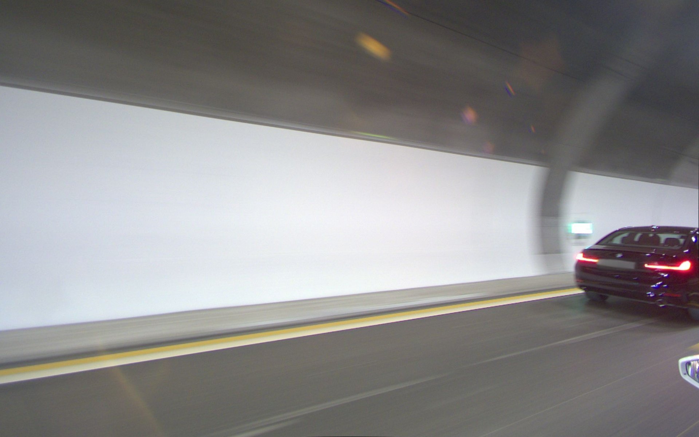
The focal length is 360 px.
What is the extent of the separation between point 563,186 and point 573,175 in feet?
1.55

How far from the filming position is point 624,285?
16.1 ft

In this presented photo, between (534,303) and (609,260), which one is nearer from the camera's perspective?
(609,260)

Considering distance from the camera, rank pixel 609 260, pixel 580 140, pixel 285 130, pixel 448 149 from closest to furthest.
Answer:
pixel 609 260 → pixel 285 130 → pixel 448 149 → pixel 580 140

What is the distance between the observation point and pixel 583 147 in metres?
10.7

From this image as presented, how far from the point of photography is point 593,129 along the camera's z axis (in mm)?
10529

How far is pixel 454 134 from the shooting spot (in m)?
8.29

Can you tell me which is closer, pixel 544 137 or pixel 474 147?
pixel 474 147

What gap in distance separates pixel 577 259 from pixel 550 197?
20.1 ft

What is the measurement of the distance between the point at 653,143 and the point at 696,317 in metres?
9.01

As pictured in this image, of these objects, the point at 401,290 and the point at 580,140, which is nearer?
the point at 401,290

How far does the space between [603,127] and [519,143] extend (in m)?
3.29

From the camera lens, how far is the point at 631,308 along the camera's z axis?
4.78 m

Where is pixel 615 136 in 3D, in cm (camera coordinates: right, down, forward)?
(814, -253, 1109)

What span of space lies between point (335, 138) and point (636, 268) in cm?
511

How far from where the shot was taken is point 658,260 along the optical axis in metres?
4.95

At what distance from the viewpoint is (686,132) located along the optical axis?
1274 centimetres

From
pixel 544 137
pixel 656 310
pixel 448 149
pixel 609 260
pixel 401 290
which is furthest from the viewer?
pixel 544 137

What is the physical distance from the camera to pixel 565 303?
5.71 m

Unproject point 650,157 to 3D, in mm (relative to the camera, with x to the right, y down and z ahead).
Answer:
(10690, -2177, 12864)

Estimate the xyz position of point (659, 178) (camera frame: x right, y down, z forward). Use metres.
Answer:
(11.93, -1.60, 13.90)

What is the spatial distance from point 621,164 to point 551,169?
12.3 feet

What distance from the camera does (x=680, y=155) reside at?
539 inches
